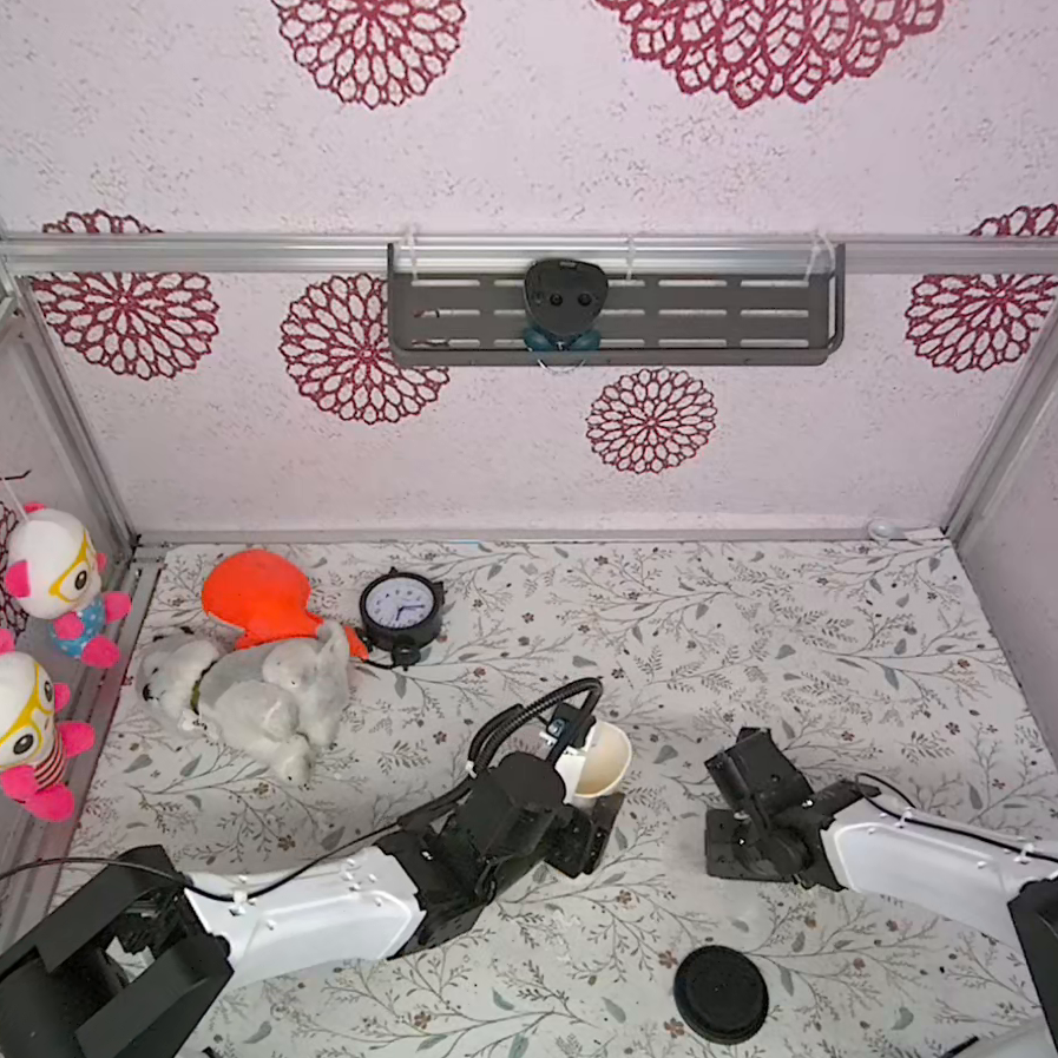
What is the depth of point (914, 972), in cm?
86.4
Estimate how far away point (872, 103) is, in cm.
84.9
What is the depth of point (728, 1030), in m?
0.83
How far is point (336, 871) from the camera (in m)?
0.58
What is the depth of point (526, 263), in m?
0.94
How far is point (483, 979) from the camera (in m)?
0.86
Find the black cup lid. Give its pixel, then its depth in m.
(721, 991), 0.838 m
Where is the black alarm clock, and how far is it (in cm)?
(402, 611), 111.9 cm
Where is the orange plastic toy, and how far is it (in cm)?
(264, 593), 108.1 cm
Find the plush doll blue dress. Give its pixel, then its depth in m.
(54, 569), 0.940 m
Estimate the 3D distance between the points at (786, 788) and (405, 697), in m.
0.49
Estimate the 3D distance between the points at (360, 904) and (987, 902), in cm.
38.6
